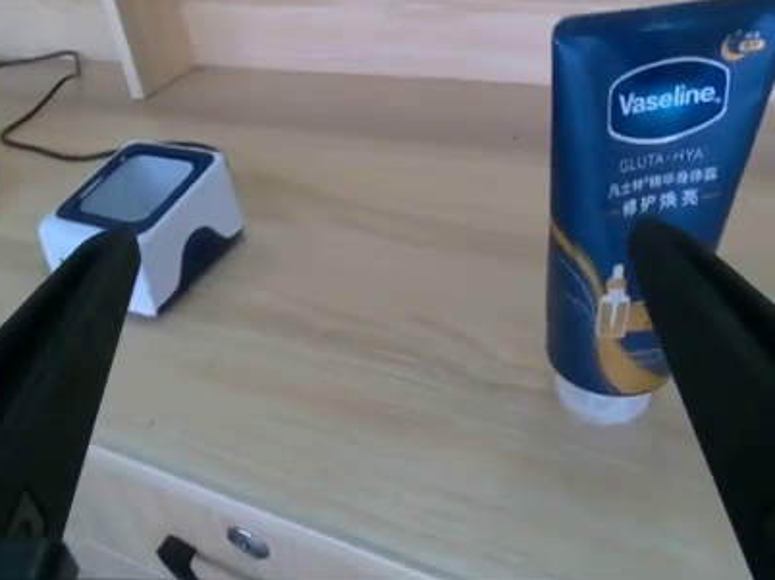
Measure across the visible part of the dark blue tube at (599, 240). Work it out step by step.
Actual span ≈ 17.0 cm
Edges: (554, 369), (683, 2)
Span in pixels = √((683 - 554)² + (369 - 2)²) = 389 px
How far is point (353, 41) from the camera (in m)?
0.690
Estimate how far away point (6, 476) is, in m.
0.071
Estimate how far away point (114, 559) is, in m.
0.458
